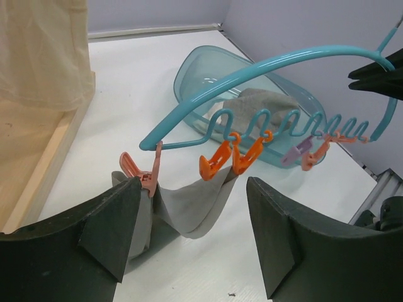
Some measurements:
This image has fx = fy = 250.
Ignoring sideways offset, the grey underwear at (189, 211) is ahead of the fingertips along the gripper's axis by 4.7 cm.
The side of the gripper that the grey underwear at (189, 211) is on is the left.
